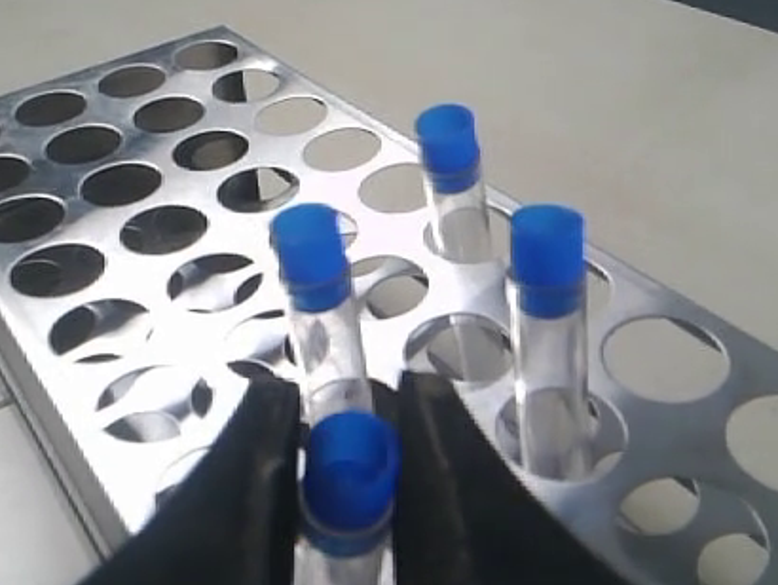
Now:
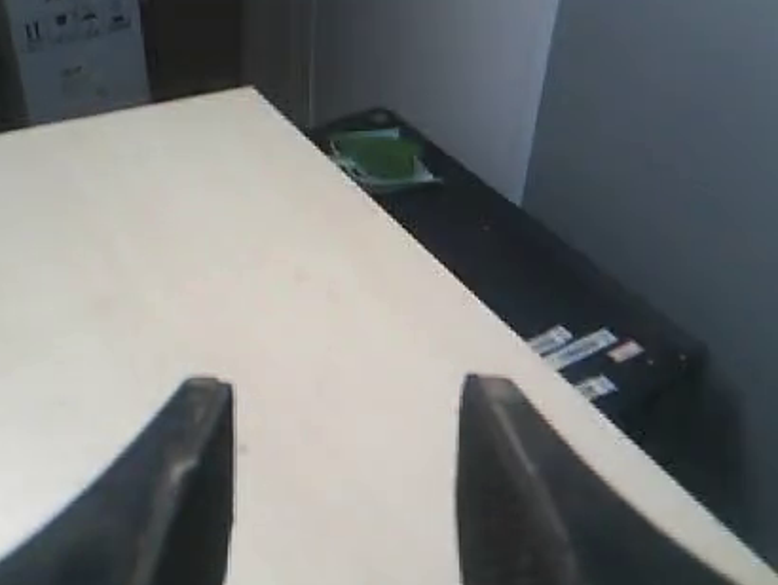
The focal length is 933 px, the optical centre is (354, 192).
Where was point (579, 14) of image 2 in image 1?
out of view
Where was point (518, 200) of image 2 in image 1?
out of view
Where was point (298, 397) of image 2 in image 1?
[282, 2]
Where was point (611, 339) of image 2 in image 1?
hidden
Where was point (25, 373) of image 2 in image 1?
[22, 25]
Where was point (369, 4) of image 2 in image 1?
out of view
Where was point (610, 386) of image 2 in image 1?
hidden
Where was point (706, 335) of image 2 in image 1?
hidden
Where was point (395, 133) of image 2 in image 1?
out of view
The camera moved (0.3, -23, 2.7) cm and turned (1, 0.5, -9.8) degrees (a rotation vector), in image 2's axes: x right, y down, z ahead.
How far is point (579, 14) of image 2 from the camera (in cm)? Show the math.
In image 1: out of view, so can't triangulate
Estimated depth ~ 95.1 cm
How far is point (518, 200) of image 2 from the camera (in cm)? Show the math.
In image 1: out of view, so can't triangulate
Estimated depth ~ 112.5 cm
